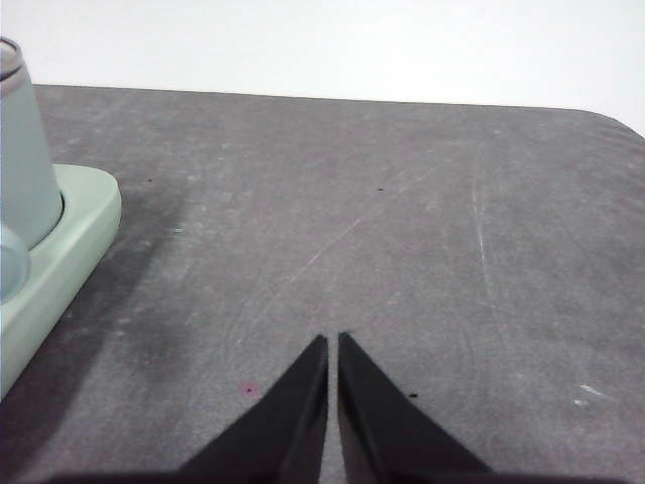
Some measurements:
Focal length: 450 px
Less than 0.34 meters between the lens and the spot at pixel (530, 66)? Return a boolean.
false

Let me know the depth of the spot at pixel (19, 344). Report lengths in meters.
Maybe 0.215 meters.

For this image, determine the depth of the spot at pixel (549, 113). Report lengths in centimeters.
Somewhere near 68.8 centimeters.

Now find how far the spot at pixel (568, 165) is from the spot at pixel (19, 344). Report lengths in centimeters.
It comes to 54.1 centimeters.

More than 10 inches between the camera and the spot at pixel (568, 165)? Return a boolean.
true

